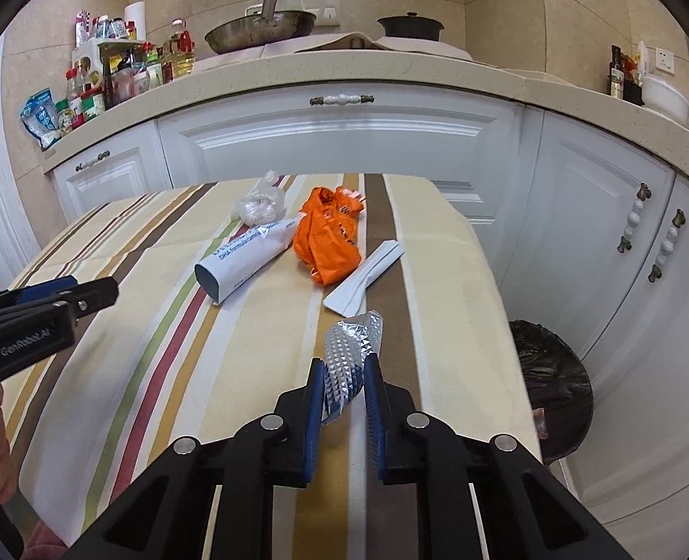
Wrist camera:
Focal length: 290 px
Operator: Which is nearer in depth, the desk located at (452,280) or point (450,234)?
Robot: The desk located at (452,280).
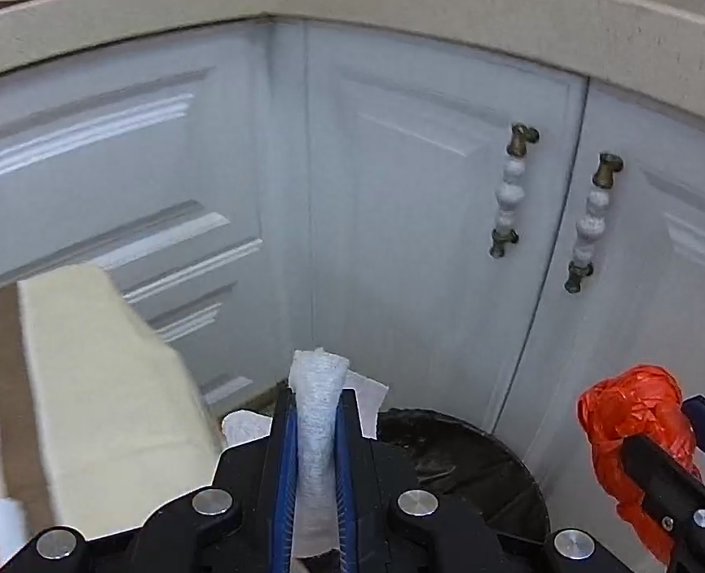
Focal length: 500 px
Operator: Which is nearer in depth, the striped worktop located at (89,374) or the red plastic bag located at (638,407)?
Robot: The red plastic bag.
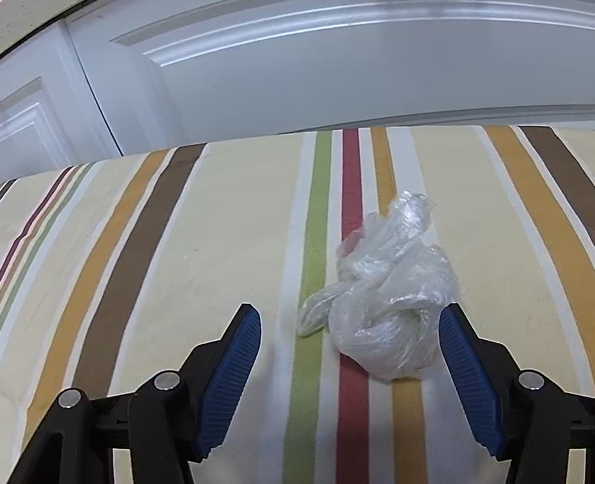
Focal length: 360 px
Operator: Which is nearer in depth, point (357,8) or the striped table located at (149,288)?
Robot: The striped table located at (149,288).
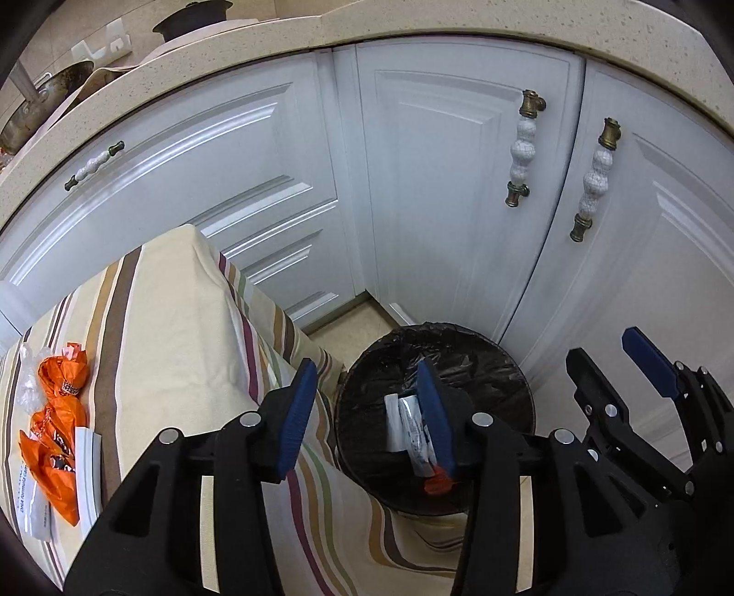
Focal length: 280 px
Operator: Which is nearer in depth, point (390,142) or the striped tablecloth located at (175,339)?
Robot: The striped tablecloth located at (175,339).
